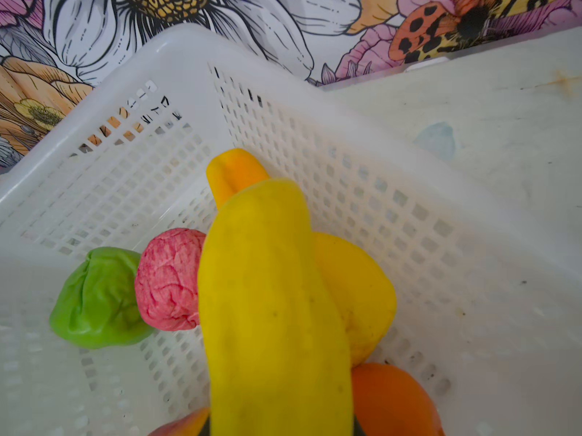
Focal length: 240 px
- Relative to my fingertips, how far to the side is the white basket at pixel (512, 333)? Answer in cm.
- Around 10.5 cm to the right.
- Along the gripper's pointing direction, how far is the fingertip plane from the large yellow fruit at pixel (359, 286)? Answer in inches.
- 1.5 in in the pointing direction.
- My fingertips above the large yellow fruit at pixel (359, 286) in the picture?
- No.
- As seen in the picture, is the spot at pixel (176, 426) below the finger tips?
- Yes.
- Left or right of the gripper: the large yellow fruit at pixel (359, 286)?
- I'd say right.
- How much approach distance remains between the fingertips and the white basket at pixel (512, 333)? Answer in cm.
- I'd say 1.6 cm.
